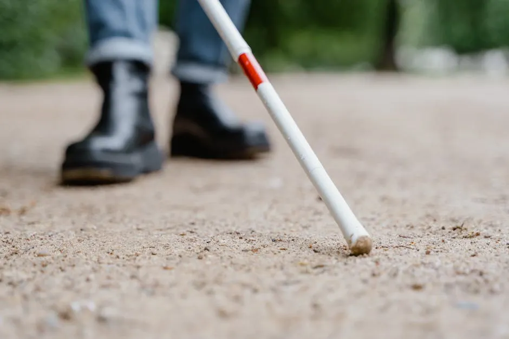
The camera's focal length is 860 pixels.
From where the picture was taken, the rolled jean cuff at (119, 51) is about 1.33 m away.
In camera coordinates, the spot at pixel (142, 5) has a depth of 1.35 m.
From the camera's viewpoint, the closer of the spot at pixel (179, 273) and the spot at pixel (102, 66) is the spot at pixel (179, 273).
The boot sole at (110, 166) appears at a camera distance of 1.27 m.
